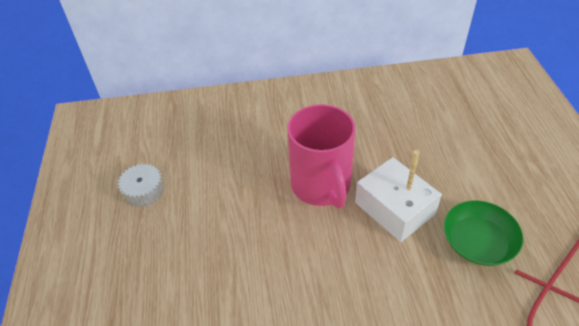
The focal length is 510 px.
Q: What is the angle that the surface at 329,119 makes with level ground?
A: 90 deg.
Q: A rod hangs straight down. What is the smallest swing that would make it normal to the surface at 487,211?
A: 58 deg.
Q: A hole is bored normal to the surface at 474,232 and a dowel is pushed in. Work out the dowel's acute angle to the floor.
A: 90 deg.
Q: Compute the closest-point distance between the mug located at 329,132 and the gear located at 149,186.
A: 16.8 centimetres.
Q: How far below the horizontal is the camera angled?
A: 49 deg.
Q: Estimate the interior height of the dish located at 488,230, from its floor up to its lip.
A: 1.9 centimetres.
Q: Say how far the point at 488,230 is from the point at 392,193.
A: 12.5 centimetres.
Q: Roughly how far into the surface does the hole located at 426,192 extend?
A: 0.4 centimetres.
